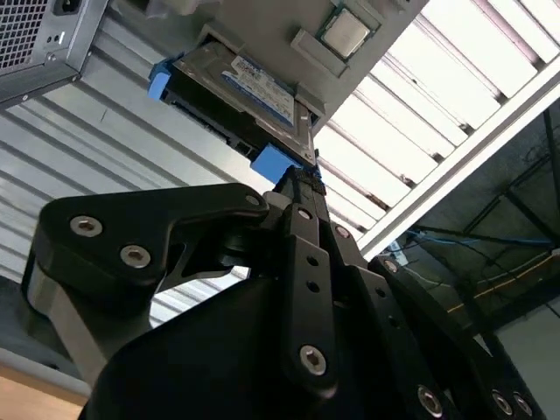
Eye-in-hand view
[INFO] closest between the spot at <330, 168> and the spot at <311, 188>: the spot at <311, 188>
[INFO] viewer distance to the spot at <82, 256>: 67 millimetres
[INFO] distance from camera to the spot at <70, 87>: 353 millimetres
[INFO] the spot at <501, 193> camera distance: 1295 millimetres
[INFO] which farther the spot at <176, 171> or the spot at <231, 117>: the spot at <176, 171>
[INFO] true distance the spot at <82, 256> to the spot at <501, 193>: 1511 millimetres
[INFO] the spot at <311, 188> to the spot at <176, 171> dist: 282 millimetres
